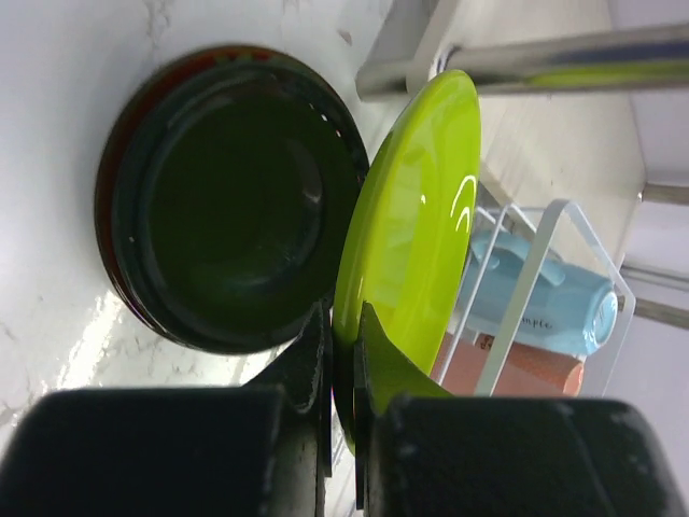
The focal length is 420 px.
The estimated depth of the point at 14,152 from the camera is 0.163 m.
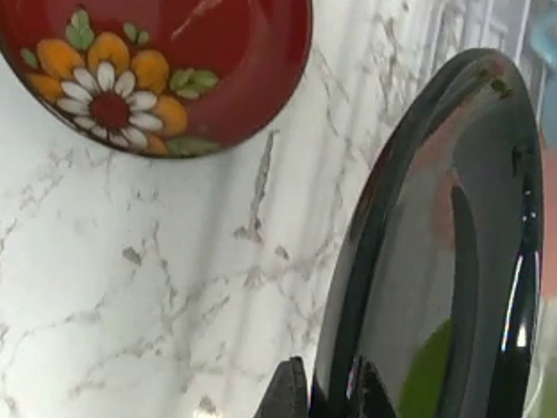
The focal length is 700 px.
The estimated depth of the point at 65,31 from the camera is 0.346 m.
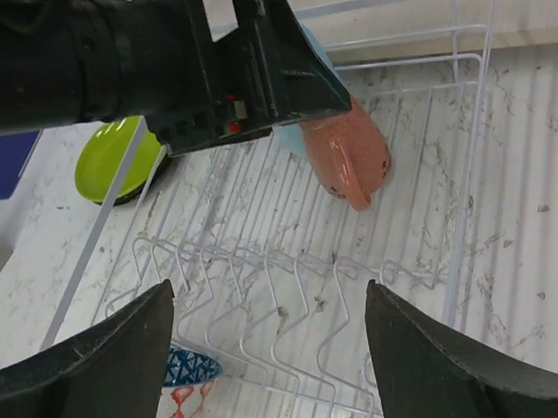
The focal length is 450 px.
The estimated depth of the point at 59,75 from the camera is 0.191 m.
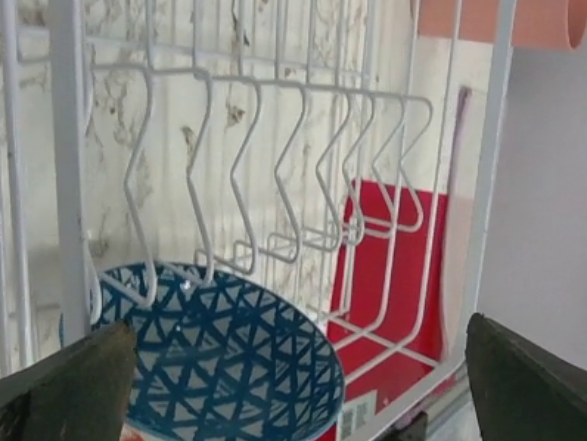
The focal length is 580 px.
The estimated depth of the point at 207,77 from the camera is 0.315 m.
